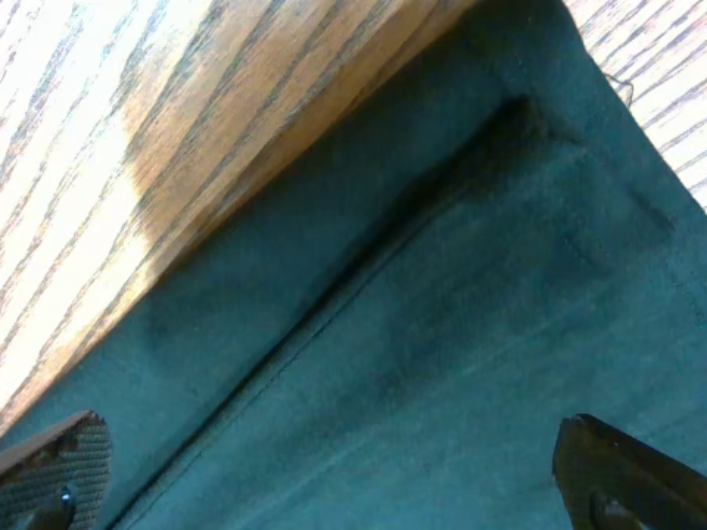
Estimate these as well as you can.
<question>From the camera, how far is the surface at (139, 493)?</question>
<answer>It's 8.2 in away.</answer>
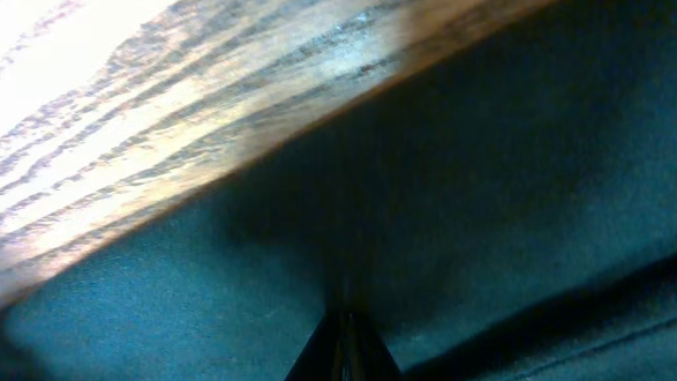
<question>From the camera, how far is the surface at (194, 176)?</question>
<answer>It's 3.4 in away.</answer>
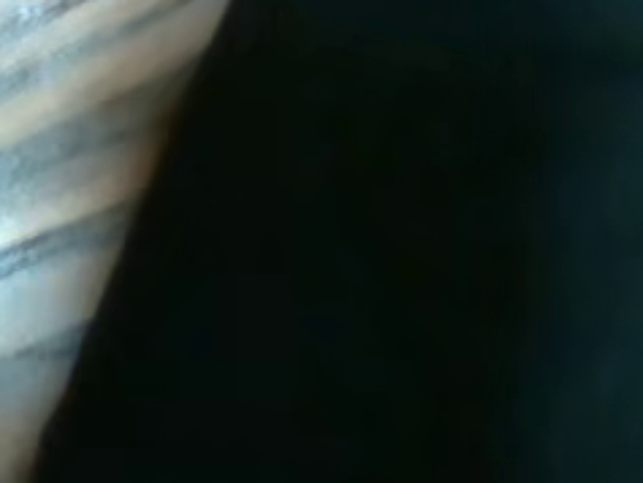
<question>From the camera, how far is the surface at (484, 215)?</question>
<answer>It's 3.8 in away.</answer>
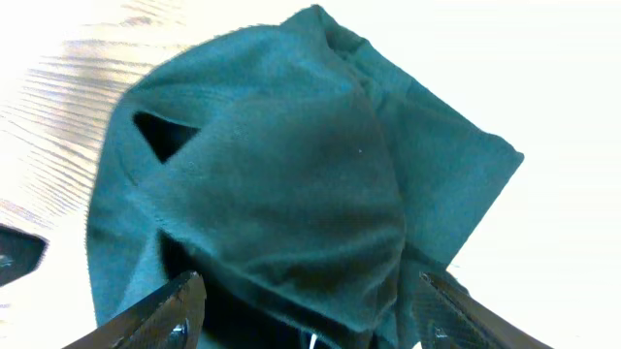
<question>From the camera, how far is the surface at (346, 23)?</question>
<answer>It's 8.4 in away.</answer>
